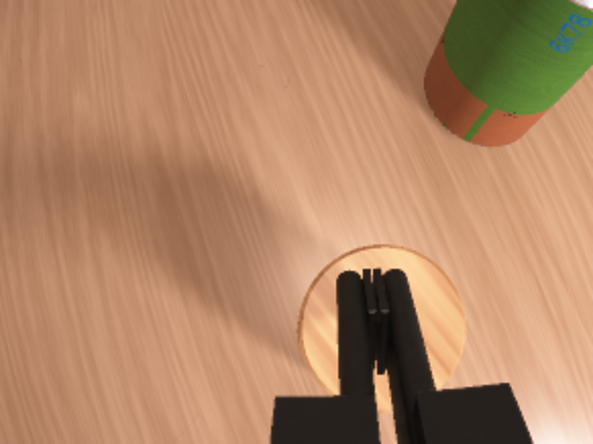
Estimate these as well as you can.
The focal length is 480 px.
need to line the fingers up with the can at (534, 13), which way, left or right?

right

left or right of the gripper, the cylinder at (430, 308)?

right

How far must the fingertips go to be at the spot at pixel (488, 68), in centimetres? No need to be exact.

11cm

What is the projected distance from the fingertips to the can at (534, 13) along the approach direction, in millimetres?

52mm

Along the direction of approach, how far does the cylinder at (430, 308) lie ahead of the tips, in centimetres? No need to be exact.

1cm

